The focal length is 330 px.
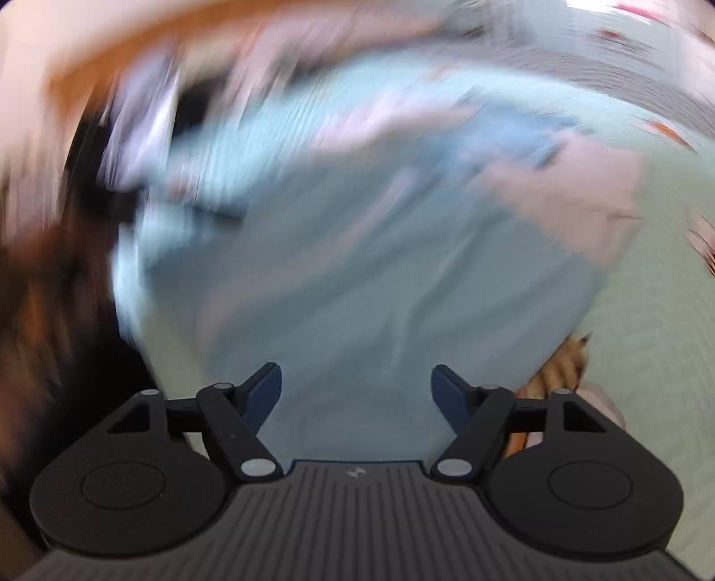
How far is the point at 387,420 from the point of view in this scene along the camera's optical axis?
0.174 metres

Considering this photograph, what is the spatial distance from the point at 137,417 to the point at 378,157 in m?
0.359

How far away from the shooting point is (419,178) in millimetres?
321

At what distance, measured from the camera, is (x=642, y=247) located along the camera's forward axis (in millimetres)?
215

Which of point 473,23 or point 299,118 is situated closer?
point 299,118

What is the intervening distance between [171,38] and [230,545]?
1644 mm

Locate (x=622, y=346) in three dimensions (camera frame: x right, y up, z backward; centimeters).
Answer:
(17.4, -3.6, -16.8)

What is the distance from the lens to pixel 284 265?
27.3cm

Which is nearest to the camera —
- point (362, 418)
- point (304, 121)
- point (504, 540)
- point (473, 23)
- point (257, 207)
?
point (504, 540)

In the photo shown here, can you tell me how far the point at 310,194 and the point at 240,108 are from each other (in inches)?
21.85

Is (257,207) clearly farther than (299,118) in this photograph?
No

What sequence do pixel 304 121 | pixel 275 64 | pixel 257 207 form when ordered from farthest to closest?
pixel 275 64
pixel 304 121
pixel 257 207

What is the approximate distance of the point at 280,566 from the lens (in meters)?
0.035

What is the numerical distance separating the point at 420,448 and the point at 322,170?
31.4 centimetres

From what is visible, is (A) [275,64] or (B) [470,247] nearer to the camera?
(B) [470,247]

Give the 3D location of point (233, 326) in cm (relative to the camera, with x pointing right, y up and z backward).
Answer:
(-9.6, -2.6, -24.3)

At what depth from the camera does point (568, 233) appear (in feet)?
0.784

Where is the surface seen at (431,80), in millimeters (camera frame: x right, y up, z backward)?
(155, 448, -597)

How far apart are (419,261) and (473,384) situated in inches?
4.11

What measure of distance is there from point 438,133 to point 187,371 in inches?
15.17

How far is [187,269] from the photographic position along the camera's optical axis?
301mm

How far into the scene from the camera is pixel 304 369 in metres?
0.206

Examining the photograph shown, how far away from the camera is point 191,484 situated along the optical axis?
48 mm
